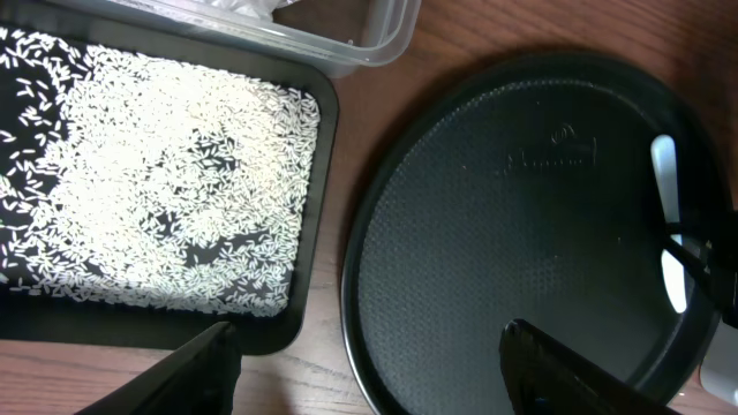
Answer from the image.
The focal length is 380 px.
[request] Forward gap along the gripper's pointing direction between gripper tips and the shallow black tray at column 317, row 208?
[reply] Roughly 0.172m
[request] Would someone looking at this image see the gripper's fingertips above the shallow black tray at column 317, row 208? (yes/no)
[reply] No
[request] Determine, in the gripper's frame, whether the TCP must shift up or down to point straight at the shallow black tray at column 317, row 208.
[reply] Down
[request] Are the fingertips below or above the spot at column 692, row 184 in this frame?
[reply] Below
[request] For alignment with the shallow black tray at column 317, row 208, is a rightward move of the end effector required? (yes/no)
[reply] No
